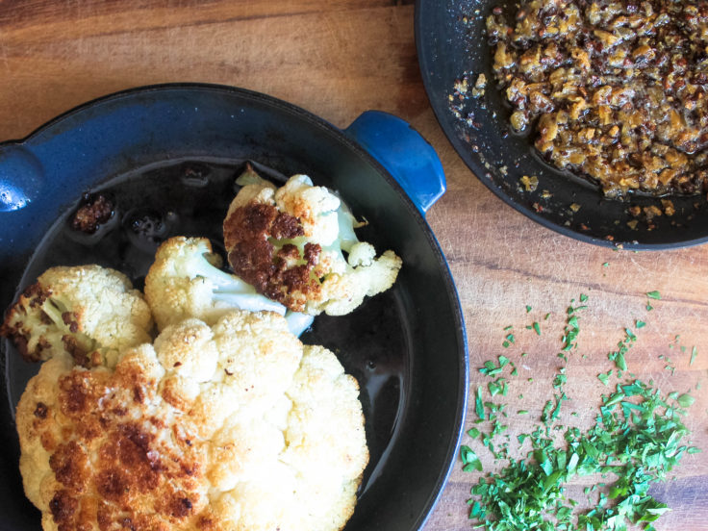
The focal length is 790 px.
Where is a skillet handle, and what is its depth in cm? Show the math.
Location: (401, 155)
Edges: (362, 114), (441, 195)
Size in pixels = √((441 − 362)² + (195 − 114)²) = 113 px
Actual size ≈ 5.8 cm
Distance from the camera = focal length × actual size ÷ size in pixels = 790 × 5.8 ÷ 113 = 40.5 cm
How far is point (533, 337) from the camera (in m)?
0.46
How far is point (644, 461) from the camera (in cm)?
46.3
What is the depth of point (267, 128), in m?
0.42
